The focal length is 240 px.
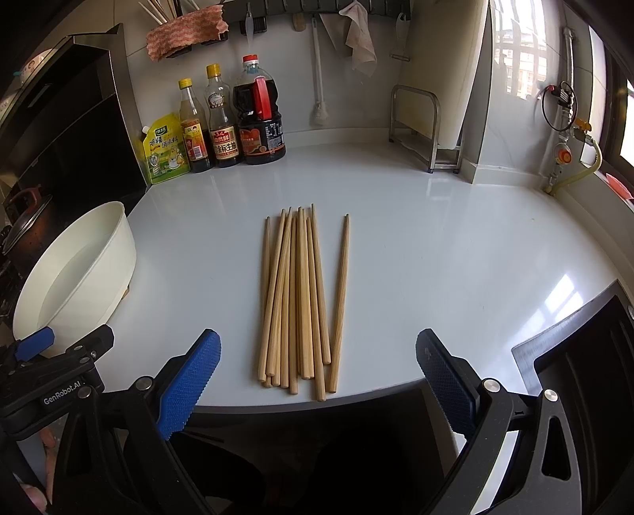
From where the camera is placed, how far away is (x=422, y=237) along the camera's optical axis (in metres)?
0.30

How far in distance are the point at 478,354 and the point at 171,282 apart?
0.35 m

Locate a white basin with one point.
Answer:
(98, 253)

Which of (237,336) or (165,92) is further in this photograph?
(165,92)

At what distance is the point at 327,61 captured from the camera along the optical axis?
1.390 feet

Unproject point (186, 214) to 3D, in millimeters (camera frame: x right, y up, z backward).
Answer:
(-238, 101, -383)

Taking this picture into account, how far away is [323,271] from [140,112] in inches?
25.77

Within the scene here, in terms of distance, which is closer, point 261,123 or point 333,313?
point 333,313

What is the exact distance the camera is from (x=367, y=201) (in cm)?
36.3

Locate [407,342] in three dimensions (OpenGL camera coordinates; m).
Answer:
(0.079, -0.065, -0.202)

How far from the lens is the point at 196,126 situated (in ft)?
1.42

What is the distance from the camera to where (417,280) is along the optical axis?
0.819 feet

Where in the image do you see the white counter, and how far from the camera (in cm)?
(455, 257), 26.9 cm

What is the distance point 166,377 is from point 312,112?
2.068 feet

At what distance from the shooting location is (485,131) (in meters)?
0.33

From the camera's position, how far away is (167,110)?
17.15 inches

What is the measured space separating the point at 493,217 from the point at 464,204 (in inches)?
2.23

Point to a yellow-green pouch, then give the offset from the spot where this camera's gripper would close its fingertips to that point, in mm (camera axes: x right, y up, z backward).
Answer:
(165, 152), offset (-405, 346, -363)

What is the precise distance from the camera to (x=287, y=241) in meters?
0.29

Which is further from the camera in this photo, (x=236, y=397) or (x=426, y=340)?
(x=236, y=397)
